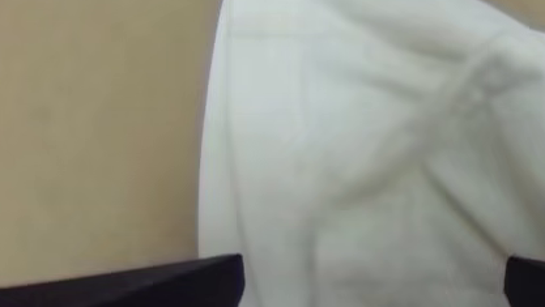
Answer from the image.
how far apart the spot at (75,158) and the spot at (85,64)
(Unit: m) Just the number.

0.039

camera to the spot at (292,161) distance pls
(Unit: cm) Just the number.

16.4

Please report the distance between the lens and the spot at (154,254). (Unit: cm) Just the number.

15.2

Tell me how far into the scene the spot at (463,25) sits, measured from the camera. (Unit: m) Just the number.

0.167

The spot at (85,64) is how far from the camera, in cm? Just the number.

17.3

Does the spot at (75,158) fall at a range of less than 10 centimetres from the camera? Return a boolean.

False

